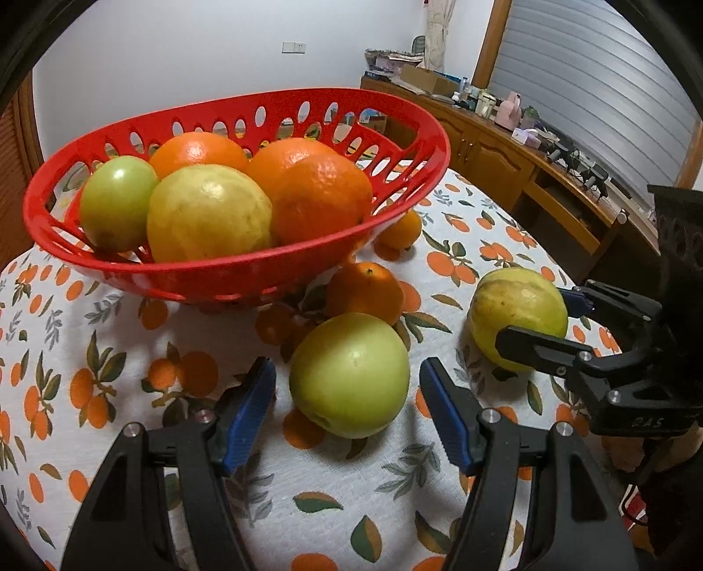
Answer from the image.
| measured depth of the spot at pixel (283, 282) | 9 centimetres. |
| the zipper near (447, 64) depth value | Zipper not found. |
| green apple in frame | Yes. |
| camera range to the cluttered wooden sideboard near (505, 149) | 99 centimetres. |
